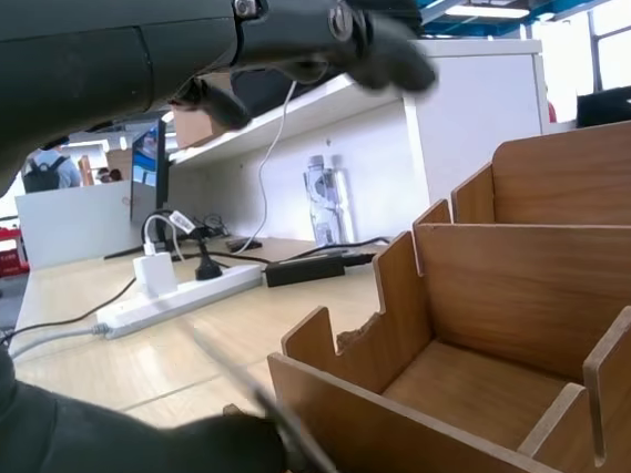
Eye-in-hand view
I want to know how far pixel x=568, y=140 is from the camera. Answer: roughly 19.0 centimeters
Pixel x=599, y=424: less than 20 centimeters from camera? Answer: yes
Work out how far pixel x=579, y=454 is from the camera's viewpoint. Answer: roughly 9.3 centimeters
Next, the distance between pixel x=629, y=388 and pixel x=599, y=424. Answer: roughly 1.3 centimeters
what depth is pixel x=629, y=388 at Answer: roughly 10.2 centimeters
